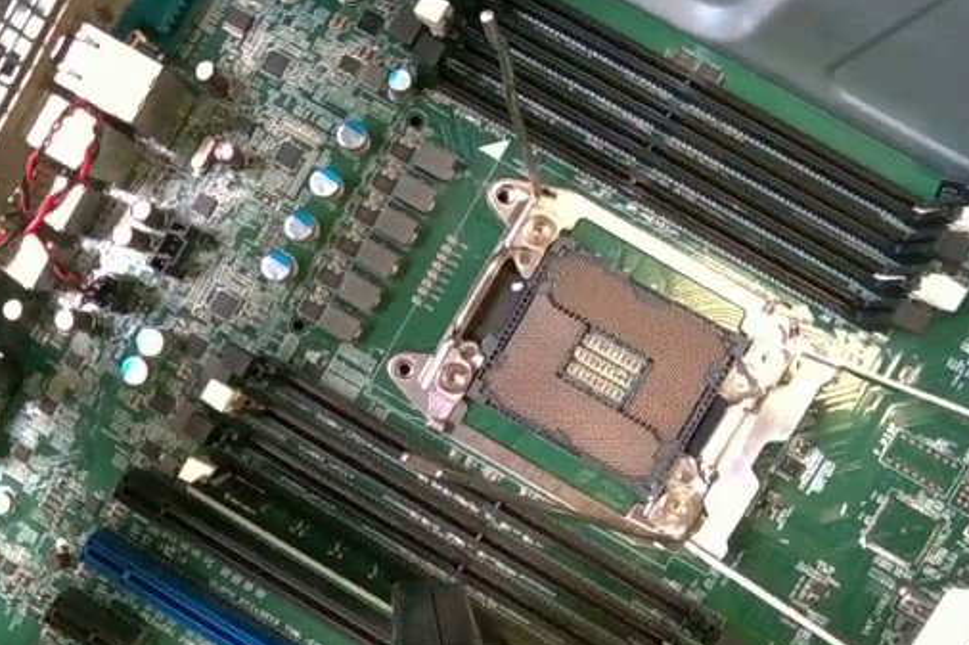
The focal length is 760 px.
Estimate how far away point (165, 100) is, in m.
0.200
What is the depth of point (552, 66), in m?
0.206
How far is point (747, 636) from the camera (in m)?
0.207
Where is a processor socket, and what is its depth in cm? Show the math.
Position in the image: (602, 366)
Edge pixels: (511, 316), (702, 418)
Span in the image = √((702 - 511)² + (418 - 316)²) = 217 px
Physical span ≈ 5.9 cm
Distance from the camera = focal length × physical span / span in the image = 760 × 5.9 / 217 = 20.7 cm
